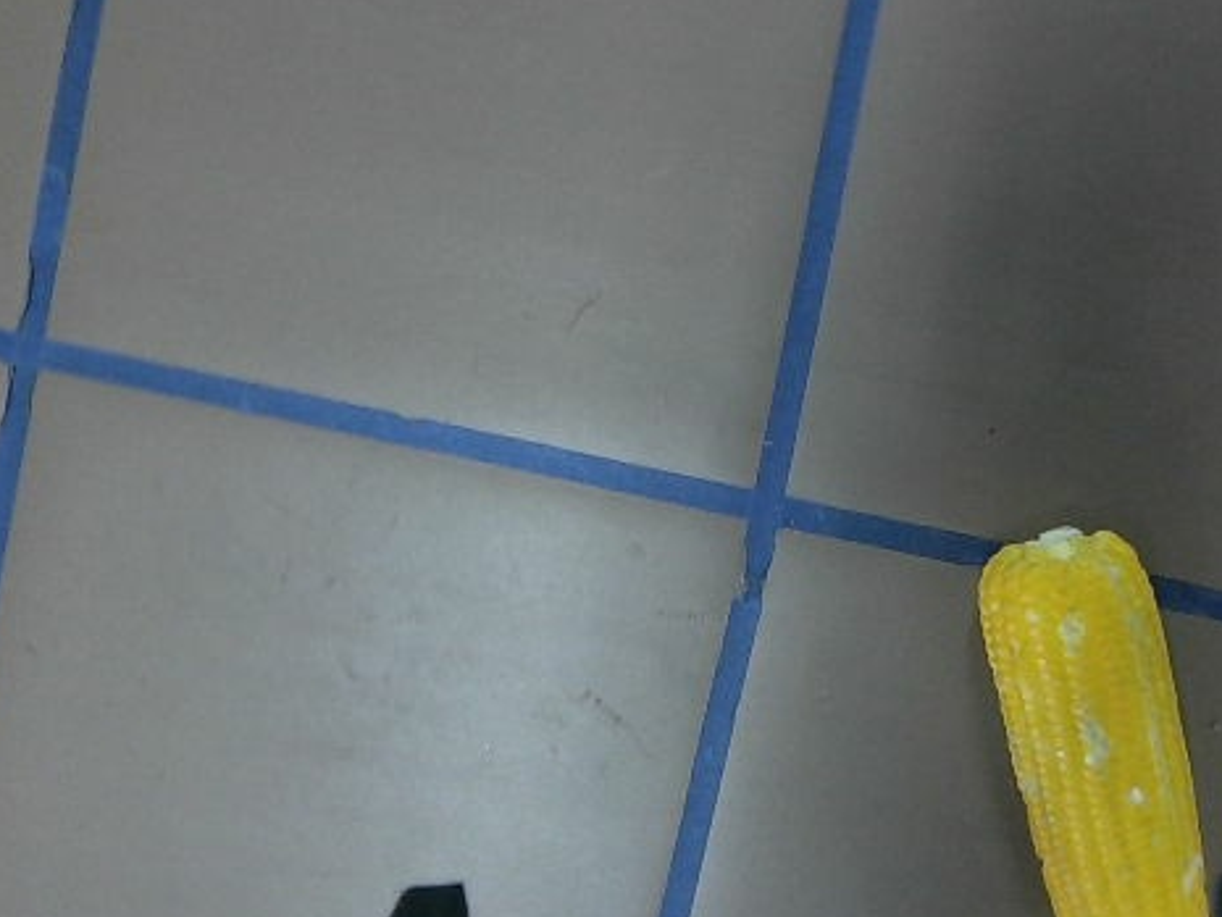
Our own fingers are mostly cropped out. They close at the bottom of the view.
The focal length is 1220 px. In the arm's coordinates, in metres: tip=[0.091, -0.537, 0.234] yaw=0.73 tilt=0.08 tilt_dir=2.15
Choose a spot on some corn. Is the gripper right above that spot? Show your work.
Corn: at (1073, 626)
Going straight down, the gripper lands at: (774, 626)
Error right in the picture ≈ 0.083 m
Error up in the picture ≈ 0.006 m
Picture right, in the arm's axes = (cos(yaw), sin(yaw)) = (cos(0.73), sin(0.73)) = (0.745, 0.667)
Picture up, in the arm's axes = (-sin(yaw), cos(yaw)) = (-0.667, 0.745)
Move = error right × picture right + error up × picture up = 0.083 × (0.745, 0.667) + 0.006 × (-0.667, 0.745) = (0.058, 0.060) m
Goal = tip + move = (0.091, -0.537) + (0.058, 0.060) = (0.149, -0.477) m
Length of the move = √(0.058² + 0.060²) = 0.083 m
Lined up (within 0.02 m)? 0.083 ≥ 0.02, so no
